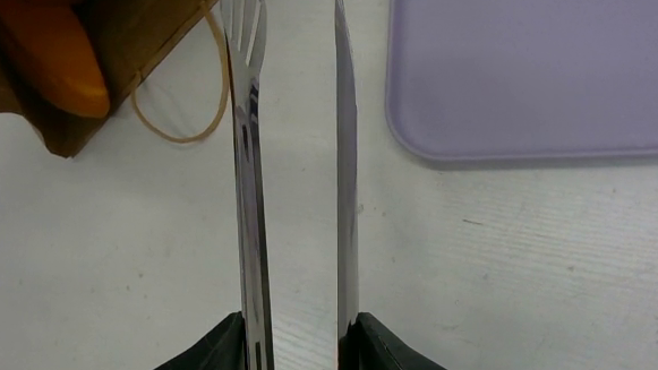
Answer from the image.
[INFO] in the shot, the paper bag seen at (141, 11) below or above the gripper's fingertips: above
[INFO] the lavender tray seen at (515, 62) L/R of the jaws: right
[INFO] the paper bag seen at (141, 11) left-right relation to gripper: left
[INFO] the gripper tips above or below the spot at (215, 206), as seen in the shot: below
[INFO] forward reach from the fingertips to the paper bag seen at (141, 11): 28 cm
